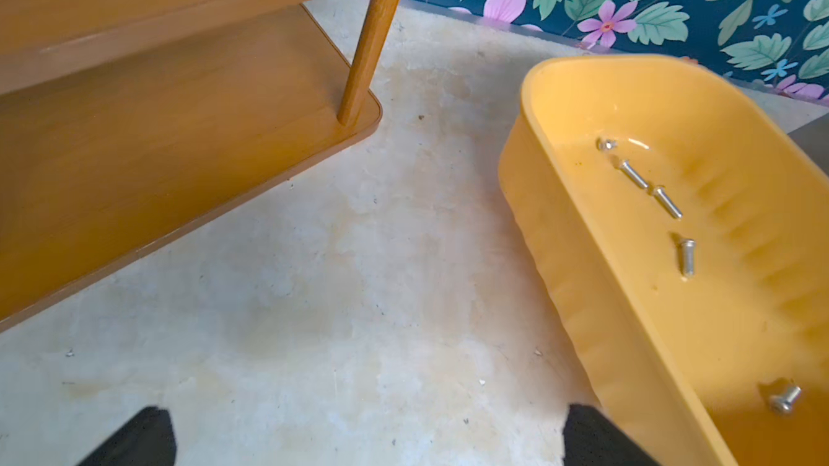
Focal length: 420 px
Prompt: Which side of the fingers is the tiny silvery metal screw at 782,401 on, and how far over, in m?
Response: Estimate: 0.233 metres to the right.

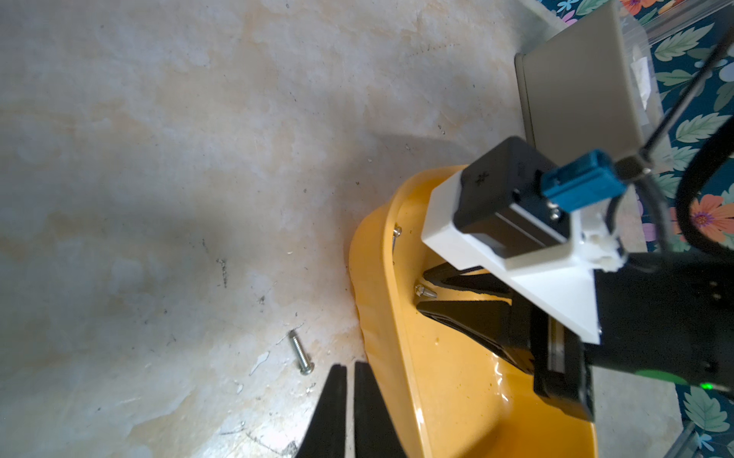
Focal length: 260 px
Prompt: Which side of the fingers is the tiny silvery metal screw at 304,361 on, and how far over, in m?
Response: Estimate: 0.034 metres to the left.

